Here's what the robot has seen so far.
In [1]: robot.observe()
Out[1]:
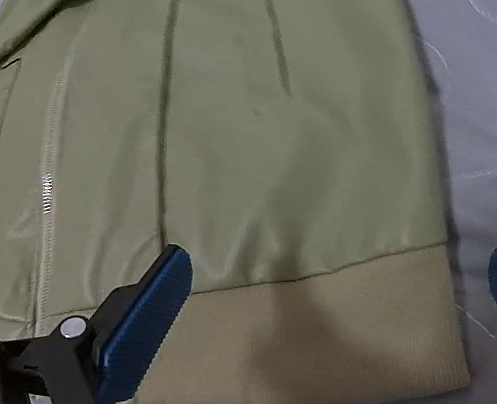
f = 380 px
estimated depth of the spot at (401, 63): 15.4 centimetres.
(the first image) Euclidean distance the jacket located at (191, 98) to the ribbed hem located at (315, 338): 14.3 centimetres.
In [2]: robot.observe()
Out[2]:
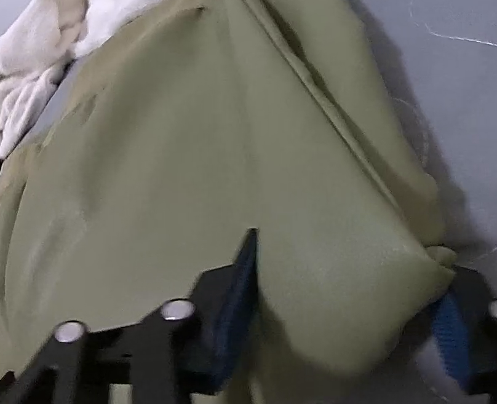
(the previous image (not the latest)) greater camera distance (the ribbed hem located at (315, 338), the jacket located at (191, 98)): The jacket.
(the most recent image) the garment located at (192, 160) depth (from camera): 17.6 centimetres.
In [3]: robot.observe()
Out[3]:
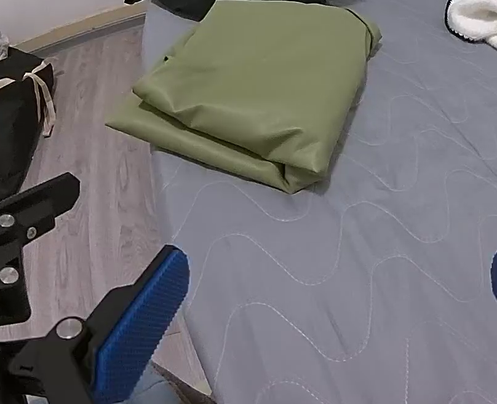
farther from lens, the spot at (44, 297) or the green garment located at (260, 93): The spot at (44, 297).
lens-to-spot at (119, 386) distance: 7.9 centimetres.
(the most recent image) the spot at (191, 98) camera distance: 43.0 centimetres.
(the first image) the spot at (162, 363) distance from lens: 17.2 centimetres.
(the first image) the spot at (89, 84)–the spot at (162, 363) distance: 21.1 centimetres.
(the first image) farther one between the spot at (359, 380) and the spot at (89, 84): The spot at (89, 84).
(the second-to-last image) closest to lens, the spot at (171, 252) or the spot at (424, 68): The spot at (424, 68).
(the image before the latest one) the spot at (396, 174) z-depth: 11.5 centimetres.
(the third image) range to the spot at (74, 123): 124.7 centimetres.
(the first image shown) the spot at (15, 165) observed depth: 29.4 centimetres.
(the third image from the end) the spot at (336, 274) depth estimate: 14.6 centimetres.
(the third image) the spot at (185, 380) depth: 71.3 centimetres.
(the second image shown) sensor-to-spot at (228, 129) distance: 17.0 centimetres.
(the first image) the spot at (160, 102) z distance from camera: 22.2 centimetres.
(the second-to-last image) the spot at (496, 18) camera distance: 12.3 centimetres.
